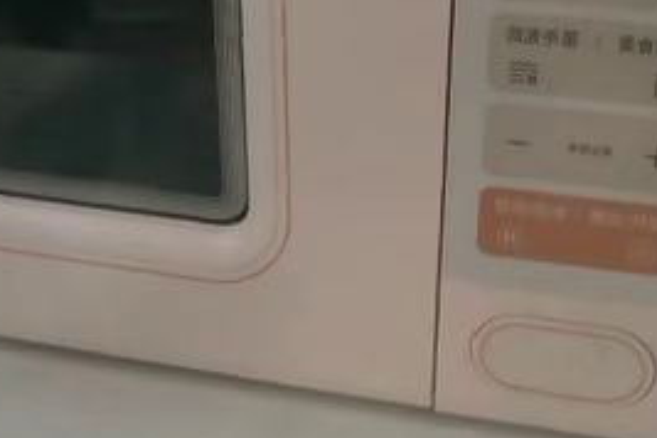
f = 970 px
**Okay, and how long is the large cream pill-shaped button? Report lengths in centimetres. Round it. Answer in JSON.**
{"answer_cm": 6}

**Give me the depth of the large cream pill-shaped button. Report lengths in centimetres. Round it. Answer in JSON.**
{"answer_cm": 31}

